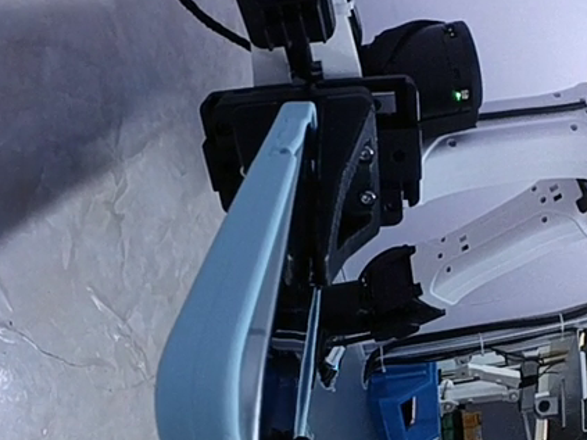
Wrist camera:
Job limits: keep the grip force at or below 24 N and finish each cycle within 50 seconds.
Estimate how far from the lens pixel (140, 106) is. Answer in inches.
=> It's roughly 12.1 inches from the lens.
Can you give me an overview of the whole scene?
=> A black gripper with a light blue item in it fills the middle of the view, and a pale, marbled surface lies on the left. White robot arm sections with black joints are on the right, one showing a small green light. A blue bin and some cluttered equipment can be seen at the lower right.
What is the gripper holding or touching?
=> It is holding a long, light blue object with a curved end.
What distance separates the point @ (236, 300) from pixel (163, 77)? Answer in inches.
=> Looks like 12.4 inches.
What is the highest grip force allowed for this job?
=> The highest grip force allowed is 24 N.
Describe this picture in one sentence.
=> A close-up view from a robot's wrist shows a black gripper and a long light blue object over a pale, marbled surface, with white robot arm parts nearby.
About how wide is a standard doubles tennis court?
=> A doubles tennis court is about 11 metres wide.
